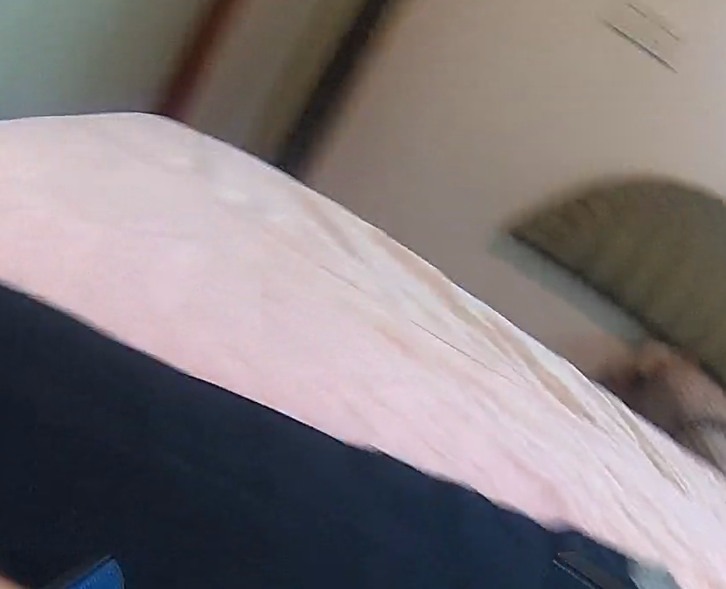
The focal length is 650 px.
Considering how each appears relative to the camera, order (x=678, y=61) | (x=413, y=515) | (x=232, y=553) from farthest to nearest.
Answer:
(x=678, y=61) → (x=413, y=515) → (x=232, y=553)

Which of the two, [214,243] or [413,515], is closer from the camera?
[413,515]

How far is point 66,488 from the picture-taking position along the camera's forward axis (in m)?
0.161

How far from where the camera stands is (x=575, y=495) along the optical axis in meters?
0.345

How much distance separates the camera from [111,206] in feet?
1.107

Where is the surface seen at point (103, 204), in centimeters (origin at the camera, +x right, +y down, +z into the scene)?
(-13.9, -5.3, 33.6)

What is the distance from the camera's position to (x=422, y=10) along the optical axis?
1206 mm

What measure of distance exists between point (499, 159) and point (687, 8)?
529 mm

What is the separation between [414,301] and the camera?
0.469m

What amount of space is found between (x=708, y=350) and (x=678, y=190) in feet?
1.131

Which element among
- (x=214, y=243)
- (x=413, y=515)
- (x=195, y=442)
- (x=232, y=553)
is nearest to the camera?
(x=232, y=553)

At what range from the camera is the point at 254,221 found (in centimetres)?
43.7

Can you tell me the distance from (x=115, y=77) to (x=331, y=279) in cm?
87.7

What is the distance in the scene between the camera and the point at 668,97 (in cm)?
118.3

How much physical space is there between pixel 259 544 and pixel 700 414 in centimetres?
100.9

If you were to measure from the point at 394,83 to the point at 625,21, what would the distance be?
488 millimetres

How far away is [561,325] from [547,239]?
0.189m

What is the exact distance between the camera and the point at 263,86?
1294 millimetres

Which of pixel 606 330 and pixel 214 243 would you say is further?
pixel 606 330

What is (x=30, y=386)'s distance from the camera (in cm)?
18.6

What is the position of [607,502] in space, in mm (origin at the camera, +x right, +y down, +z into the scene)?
(149, 120, 360)

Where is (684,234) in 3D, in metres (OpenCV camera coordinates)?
(0.648, -0.141, 1.215)

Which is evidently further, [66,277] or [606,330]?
[606,330]
